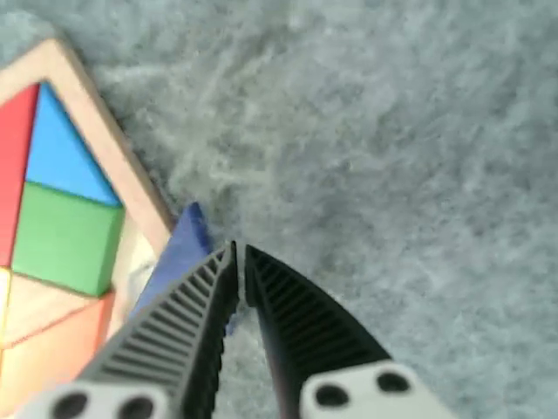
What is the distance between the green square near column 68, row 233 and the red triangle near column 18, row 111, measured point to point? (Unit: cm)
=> 4.5
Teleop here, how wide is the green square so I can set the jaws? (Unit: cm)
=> 3.6
